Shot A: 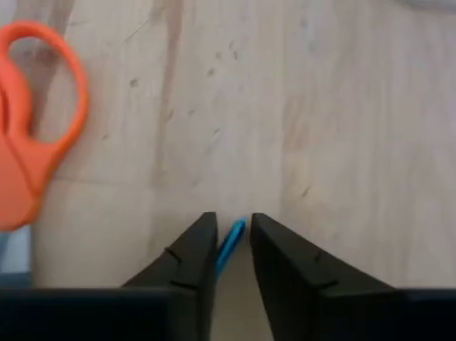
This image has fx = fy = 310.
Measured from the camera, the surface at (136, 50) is 12.1 centimetres away.
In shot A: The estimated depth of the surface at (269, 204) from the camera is 10.9 centimetres.
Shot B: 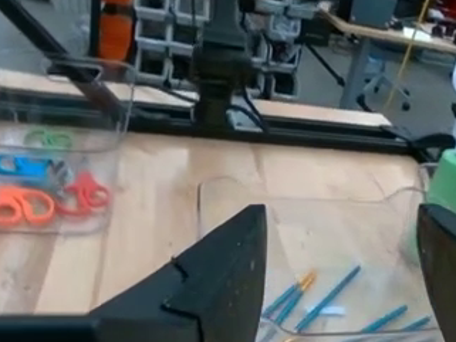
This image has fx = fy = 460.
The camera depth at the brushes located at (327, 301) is 45.9 centimetres.
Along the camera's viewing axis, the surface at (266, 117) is 78.6 centimetres out.
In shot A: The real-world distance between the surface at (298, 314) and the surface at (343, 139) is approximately 7.8 centimetres.
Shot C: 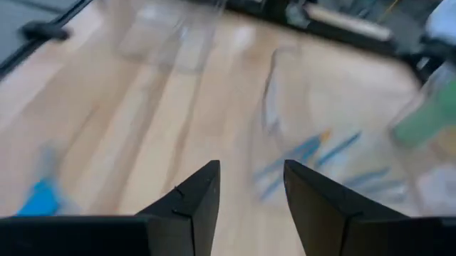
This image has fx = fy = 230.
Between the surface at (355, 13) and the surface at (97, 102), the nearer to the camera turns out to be the surface at (97, 102).
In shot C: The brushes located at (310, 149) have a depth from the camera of 32.8 centimetres.
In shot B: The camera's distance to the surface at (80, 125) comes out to 68.1 centimetres.
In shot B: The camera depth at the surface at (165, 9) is 221.0 centimetres.
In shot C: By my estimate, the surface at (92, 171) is 23.7 centimetres from the camera.
